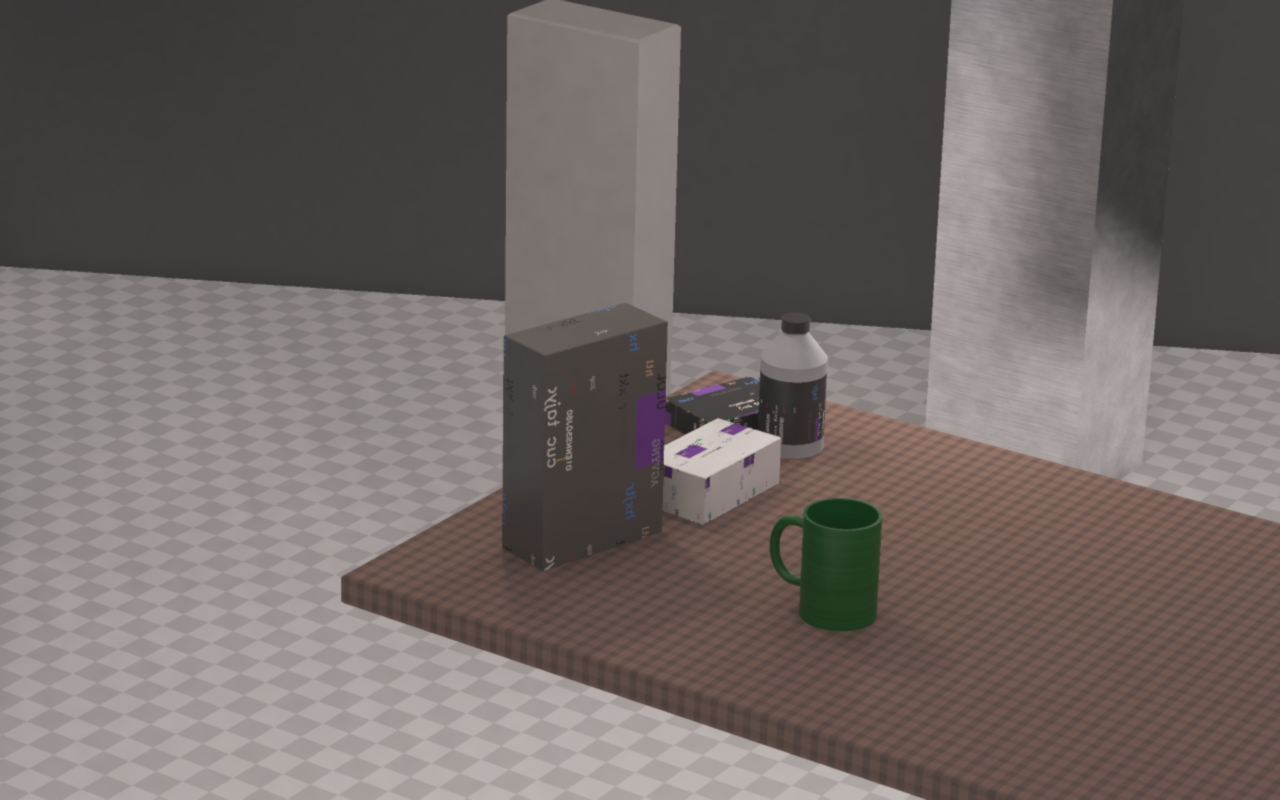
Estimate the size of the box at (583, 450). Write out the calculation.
Physical size ~ 23.8 cm
Edges: (583, 557), (585, 313)
Size in the image = sqrt((585 - 583)**2 + (557 - 313)**2) = 244 px
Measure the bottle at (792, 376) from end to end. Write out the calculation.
Physical size ~ 15.2 cm
Edges: (789, 457), (796, 313)
Size in the image = sqrt((796 - 789)**2 + (457 - 313)**2) = 144 px
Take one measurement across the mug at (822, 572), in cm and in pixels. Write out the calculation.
Physical size ~ 12.4 cm
Edges: (820, 628), (827, 498)
Size in the image = sqrt((827 - 820)**2 + (628 - 498)**2) = 130 px
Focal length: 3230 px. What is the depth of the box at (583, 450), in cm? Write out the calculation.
Distance from the camera = focal length * physical size / size in the image = 3230 * 23.8 / 244 = 315.1 cm
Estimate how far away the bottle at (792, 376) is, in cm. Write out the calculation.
Distance from the camera = focal length * physical size / size in the image = 3230 * 15.2 / 144 = 340.9 cm
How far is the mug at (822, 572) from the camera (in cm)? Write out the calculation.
Distance from the camera = focal length * physical size / size in the image = 3230 * 12.4 / 130 = 308.1 cm
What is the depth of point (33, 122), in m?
6.247
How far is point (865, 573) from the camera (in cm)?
298.9
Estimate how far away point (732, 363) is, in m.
5.988
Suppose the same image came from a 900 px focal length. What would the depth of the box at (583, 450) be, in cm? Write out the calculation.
Distance from the camera = focal length * physical size / size in the image = 900 * 23.8 / 244 = 87.8 cm
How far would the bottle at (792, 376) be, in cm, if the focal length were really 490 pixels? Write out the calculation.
Distance from the camera = focal length * physical size / size in the image = 490 * 15.2 / 144 = 51.7 cm
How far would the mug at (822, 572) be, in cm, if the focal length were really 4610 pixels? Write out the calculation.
Distance from the camera = focal length * physical size / size in the image = 4610 * 12.4 / 130 = 439.7 cm
